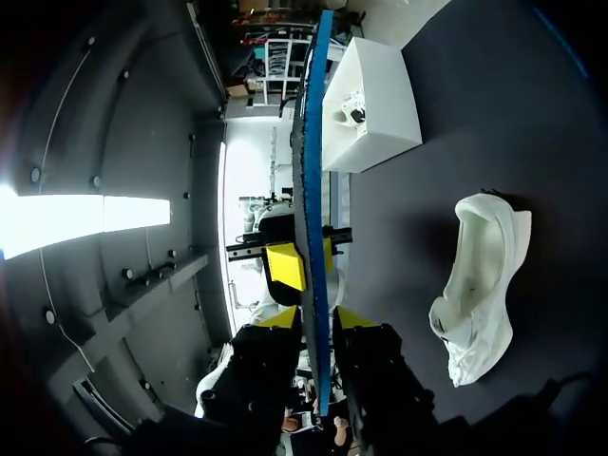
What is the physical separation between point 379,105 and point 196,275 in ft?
17.815

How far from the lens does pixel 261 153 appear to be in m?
4.419

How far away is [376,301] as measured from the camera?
614mm

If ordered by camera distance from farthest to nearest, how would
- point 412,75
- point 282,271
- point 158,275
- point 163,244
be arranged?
point 163,244, point 158,275, point 412,75, point 282,271

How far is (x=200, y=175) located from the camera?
4.150m

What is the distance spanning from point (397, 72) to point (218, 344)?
654.6 centimetres

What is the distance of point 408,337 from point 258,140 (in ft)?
16.359

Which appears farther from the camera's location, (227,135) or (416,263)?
(227,135)

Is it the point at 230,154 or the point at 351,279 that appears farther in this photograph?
the point at 230,154

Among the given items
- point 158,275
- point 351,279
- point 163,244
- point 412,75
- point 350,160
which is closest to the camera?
point 412,75

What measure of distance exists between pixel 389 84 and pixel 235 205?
186.88 inches

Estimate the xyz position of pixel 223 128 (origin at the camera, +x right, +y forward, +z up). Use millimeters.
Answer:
(-2351, 4105, 2637)

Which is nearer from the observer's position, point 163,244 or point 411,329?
point 411,329

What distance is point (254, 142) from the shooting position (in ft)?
14.294

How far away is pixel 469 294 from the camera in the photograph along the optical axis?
0.227 m

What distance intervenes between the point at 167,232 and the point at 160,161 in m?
1.430

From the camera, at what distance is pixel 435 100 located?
0.947ft

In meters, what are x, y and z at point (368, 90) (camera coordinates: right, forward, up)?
(0.102, 0.318, 0.289)

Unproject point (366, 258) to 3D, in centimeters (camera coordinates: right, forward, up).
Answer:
(17.5, 70.0, -9.0)

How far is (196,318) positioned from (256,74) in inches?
225.81

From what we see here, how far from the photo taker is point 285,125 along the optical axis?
4198 millimetres

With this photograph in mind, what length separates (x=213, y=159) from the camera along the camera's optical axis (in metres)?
4.171

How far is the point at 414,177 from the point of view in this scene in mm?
409
